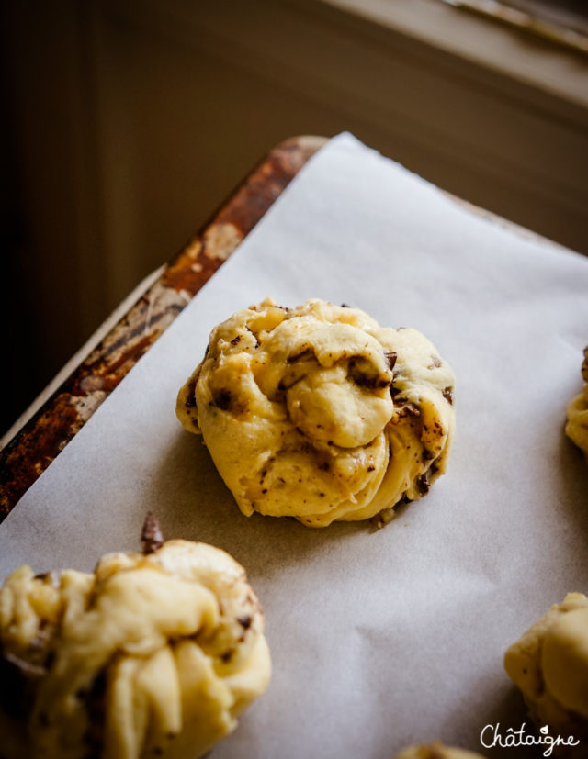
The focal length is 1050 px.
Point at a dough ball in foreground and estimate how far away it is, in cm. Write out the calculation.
Pixel: (320, 412)
Endpoints: (182, 387), (452, 434)
Span in pixels = √((452 - 182)² + (434 - 387)²) = 274 px
True span ≈ 8.3 cm
Depth = focal length × true span / span in pixels = 1050 × 8.3 / 274 = 31.8 cm
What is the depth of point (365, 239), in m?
0.40
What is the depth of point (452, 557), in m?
0.33
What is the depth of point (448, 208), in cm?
41.3
